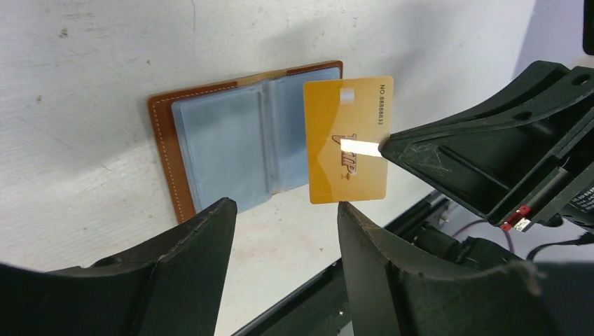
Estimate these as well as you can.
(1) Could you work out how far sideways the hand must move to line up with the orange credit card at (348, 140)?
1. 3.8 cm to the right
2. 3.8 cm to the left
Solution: 1. 3.8 cm to the right
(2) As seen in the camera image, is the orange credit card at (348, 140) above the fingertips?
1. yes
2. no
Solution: 1. yes
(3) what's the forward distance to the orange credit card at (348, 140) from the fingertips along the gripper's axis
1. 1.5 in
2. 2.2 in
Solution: 2. 2.2 in
